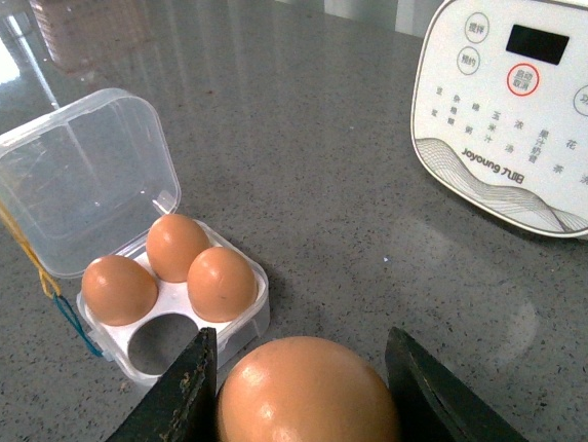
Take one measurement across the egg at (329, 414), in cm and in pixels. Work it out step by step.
Physical size ~ 3.7 cm
Opposite edges: (216, 414), (396, 414)
Apparent size = 396 - 216 = 180 px
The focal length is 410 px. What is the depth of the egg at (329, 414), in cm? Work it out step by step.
Depth = focal length * physical size / apparent size = 410 * 3.7 / 180 = 8.4 cm
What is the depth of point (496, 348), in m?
0.24
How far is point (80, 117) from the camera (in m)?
0.22
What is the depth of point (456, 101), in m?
0.27
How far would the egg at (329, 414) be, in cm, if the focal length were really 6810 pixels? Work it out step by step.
Depth = focal length * physical size / apparent size = 6810 * 3.7 / 180 = 140.0 cm
